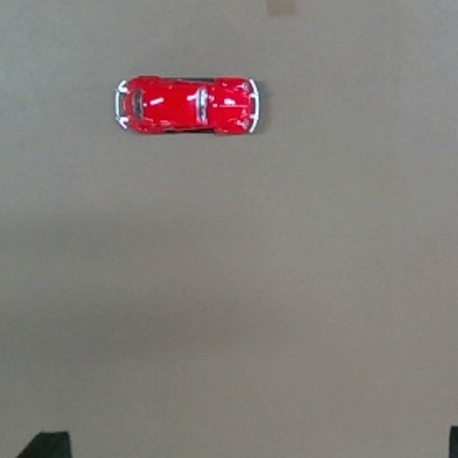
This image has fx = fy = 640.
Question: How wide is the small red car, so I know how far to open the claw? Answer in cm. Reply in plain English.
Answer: The estimated width of the small red car is 4.2 cm.

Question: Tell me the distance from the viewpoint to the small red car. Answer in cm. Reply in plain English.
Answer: The picture puts the small red car at a depth of 50.9 cm.

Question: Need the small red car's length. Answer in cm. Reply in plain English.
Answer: At its longest, the small red car measures roughly 12.0 cm.

